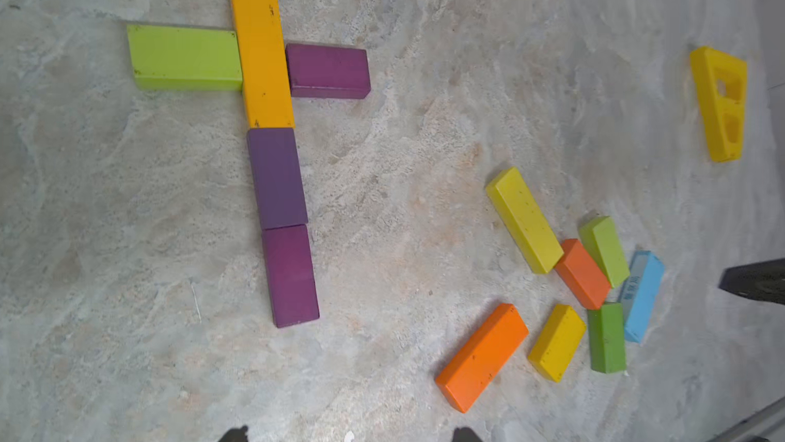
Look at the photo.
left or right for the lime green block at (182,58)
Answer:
Confirmed: left.
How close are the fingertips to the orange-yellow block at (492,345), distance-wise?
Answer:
20.6 centimetres away.
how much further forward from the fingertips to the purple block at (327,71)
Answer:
19.7 centimetres ahead.
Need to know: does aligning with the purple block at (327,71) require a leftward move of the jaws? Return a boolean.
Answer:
true
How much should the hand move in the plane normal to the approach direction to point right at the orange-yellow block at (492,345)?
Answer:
The gripper should go 10.8 centimetres right and 9.9 centimetres down.
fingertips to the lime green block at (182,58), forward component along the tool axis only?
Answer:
Around 16.4 centimetres forward.
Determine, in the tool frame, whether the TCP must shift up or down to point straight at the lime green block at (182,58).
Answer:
In the gripper frame, the vertical direction toward the lime green block at (182,58) is up.
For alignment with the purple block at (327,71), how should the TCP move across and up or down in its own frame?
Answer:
To center the purple block at (327,71) on the tool axis, the gripper moves 1.8 centimetres left and 7.9 centimetres up.
